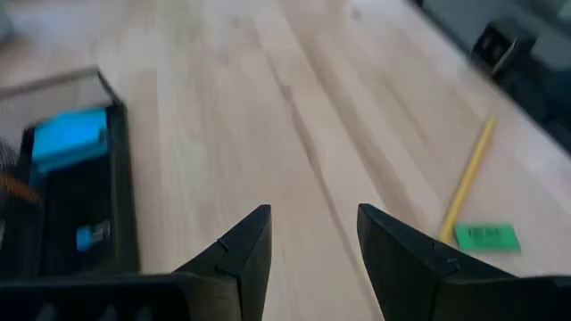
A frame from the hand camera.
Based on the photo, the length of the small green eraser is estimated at 2.0 in.
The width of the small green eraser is 0.9 in.
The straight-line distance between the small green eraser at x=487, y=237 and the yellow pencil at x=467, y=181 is 2.1 in.
